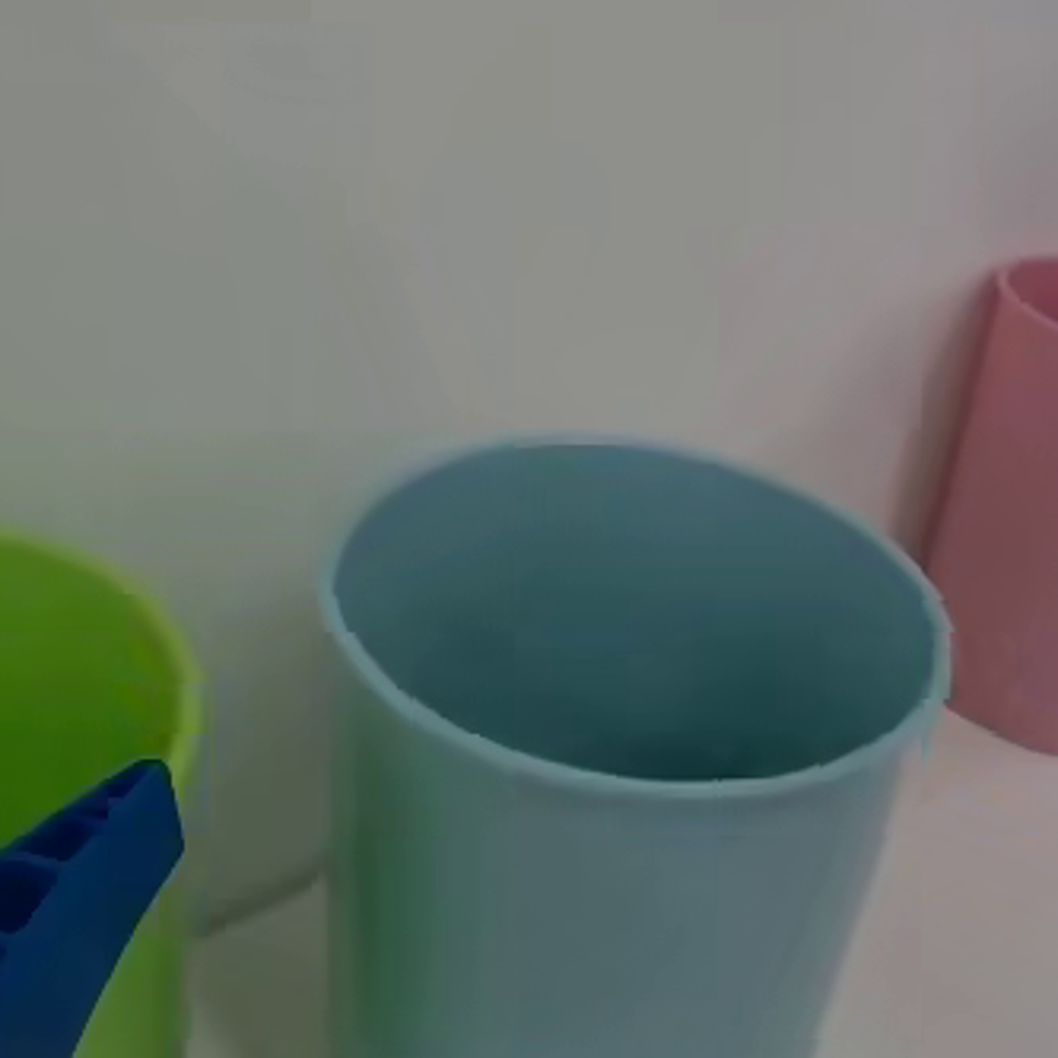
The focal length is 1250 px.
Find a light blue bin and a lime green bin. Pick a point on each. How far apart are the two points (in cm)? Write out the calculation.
Light blue bin: pixel (605, 935), depth ≈ 28.0 cm
Lime green bin: pixel (36, 748), depth ≈ 32.6 cm
Offset in the image plane ≈ 15.4 cm
Depth offset = 32.6 - 28.0 = 4.6 cm
Straight-line distance = √(offset in the image plane² + depth offset²) = √(15.4² + 4.6²) = 16.1 cm
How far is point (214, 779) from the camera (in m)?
0.459
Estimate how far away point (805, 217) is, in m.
0.540
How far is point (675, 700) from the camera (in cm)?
43.1
